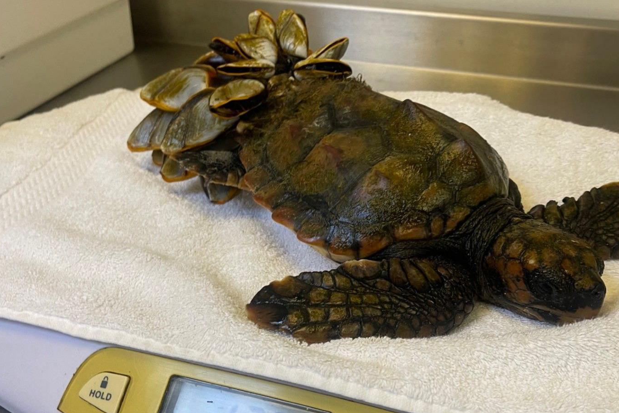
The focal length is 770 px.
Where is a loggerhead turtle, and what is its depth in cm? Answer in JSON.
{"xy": [387, 195], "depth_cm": 37.0}
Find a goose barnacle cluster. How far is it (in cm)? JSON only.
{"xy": [227, 85], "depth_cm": 42.2}
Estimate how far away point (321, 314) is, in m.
0.34
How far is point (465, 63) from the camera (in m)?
0.62
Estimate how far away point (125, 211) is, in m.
0.43
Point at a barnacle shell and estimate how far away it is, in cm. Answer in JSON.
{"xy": [194, 126], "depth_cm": 43.1}
